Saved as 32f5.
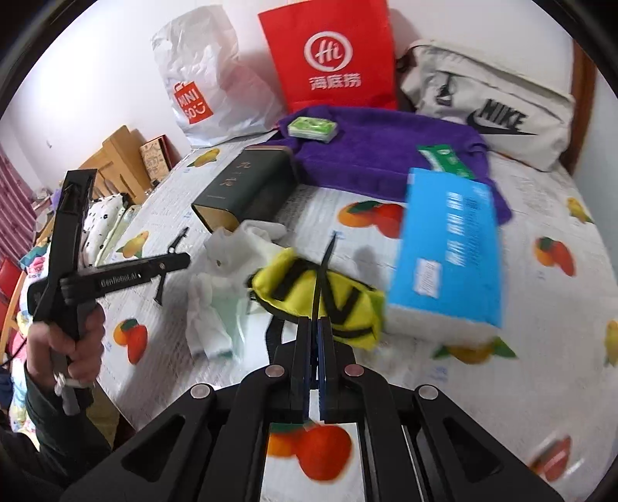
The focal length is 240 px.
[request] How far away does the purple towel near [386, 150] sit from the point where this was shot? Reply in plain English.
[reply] Around 329mm.
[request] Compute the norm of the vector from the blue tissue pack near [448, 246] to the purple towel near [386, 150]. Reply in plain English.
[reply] Around 238mm.
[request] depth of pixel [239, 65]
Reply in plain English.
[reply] Roughly 330mm from the viewpoint.
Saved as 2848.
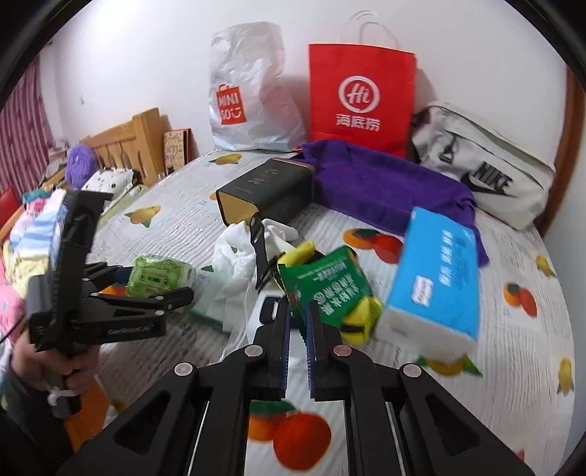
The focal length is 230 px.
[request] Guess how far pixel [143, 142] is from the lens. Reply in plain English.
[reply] Estimated at 733mm.
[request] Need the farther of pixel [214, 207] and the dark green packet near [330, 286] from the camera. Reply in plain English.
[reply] I'd go with pixel [214, 207].
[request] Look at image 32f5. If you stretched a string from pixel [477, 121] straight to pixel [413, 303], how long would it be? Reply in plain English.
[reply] Looks like 364mm.
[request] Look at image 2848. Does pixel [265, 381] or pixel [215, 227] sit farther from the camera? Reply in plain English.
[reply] My answer is pixel [215, 227].
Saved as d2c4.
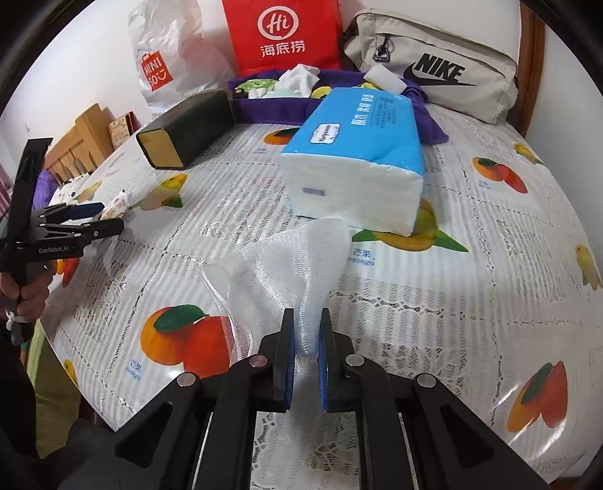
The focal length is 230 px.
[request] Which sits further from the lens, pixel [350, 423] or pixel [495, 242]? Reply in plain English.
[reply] Pixel [495, 242].
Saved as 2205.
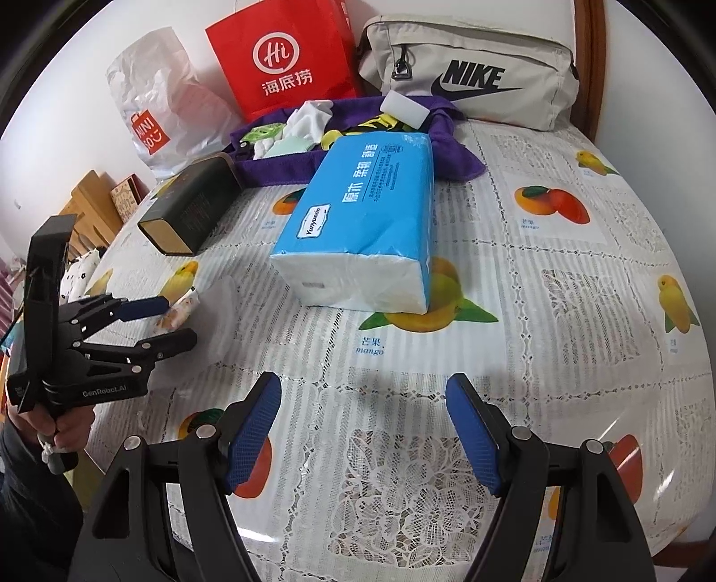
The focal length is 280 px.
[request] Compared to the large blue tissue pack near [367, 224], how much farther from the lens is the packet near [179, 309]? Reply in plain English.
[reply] By about 58mm.
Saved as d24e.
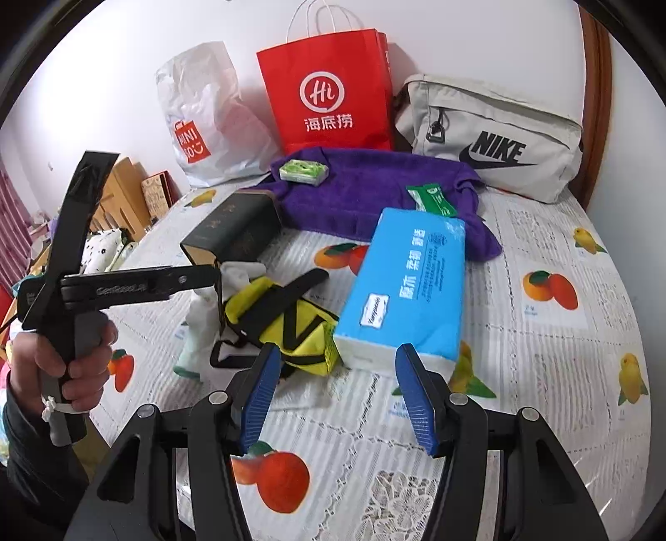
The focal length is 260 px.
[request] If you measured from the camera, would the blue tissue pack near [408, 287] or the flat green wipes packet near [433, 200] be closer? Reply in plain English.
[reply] Looks like the blue tissue pack.
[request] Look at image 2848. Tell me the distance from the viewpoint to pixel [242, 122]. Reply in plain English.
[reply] 442mm or so.
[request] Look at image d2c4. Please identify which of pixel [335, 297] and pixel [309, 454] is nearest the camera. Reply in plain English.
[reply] It's pixel [309, 454].
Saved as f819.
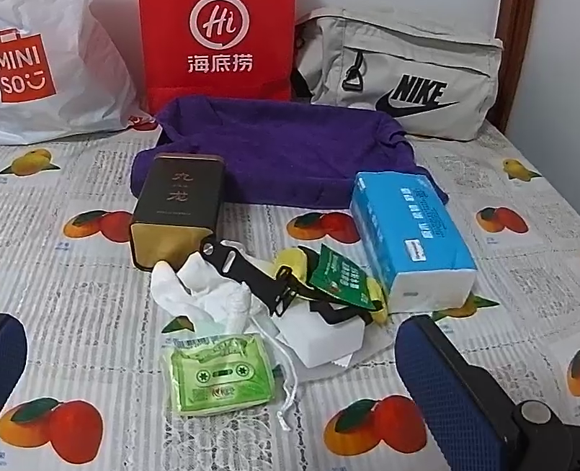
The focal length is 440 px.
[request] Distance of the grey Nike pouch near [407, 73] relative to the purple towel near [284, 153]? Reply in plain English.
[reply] Estimated: 237mm.
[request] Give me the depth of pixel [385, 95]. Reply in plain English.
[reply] Around 651mm.
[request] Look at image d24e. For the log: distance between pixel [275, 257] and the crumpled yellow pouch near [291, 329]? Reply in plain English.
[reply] Somewhere around 143mm.
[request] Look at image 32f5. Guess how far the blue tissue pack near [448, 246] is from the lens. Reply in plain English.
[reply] 156mm.
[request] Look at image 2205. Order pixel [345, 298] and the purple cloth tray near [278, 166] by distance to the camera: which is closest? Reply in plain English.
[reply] Pixel [345, 298].
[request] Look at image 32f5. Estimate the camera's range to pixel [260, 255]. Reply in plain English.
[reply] I'd estimate 223mm.
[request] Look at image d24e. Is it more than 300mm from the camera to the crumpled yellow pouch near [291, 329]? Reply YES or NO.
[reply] NO.
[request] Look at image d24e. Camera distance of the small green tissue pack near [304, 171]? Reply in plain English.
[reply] 412mm.
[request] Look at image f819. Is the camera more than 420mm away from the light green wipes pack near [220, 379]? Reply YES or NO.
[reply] NO.
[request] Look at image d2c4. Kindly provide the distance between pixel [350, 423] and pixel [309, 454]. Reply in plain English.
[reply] Around 26mm, point to point.
